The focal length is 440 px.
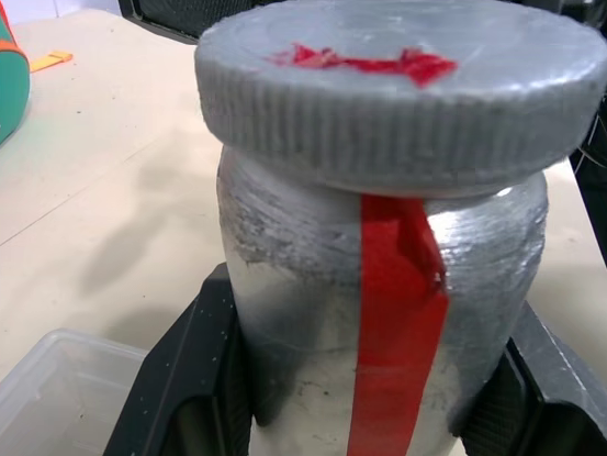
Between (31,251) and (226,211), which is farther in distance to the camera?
(31,251)

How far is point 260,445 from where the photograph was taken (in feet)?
0.260

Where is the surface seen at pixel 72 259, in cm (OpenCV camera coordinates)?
(-14.9, 2.1, 28.1)

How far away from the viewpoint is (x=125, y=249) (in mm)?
291

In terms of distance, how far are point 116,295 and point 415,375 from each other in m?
0.240

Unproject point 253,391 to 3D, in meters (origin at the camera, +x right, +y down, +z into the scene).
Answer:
(-0.008, 0.028, 0.072)

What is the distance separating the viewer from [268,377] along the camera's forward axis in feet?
0.214

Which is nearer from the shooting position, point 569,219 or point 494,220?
point 494,220

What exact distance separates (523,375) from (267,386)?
0.038m

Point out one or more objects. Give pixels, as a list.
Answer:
- clear box (42, 413)

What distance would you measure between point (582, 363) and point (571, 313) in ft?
0.809

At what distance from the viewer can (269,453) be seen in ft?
0.253

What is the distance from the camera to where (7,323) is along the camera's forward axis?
0.240 m

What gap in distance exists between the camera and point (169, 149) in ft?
1.295

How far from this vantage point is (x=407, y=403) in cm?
5.9

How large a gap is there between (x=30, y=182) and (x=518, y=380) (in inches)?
15.05

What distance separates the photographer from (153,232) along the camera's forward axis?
30.6cm

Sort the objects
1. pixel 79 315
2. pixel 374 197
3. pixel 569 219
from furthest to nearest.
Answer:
pixel 569 219 → pixel 79 315 → pixel 374 197
